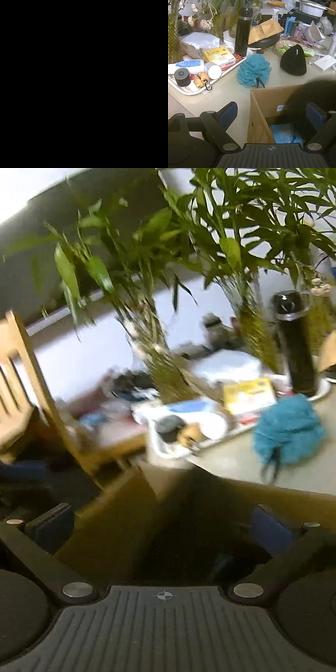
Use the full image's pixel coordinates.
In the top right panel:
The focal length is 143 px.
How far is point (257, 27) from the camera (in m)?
0.752
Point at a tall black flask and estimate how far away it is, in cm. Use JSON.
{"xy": [243, 32], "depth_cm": 62.2}
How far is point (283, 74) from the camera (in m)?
0.642
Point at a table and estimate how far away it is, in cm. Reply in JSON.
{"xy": [227, 89], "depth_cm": 48.6}
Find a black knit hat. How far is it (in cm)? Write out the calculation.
Pixel: (293, 61)
Edges: (290, 47), (294, 75)
Span in pixels = √((294 − 290)² + (75 − 47)²) = 28 px
Physical span ≈ 13.2 cm
Distance from the camera = focal length × physical span ÷ span in pixels = 143 × 13.2 ÷ 28 = 67.4 cm
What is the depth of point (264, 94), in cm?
28.1
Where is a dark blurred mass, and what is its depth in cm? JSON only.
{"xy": [313, 91], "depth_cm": 33.2}
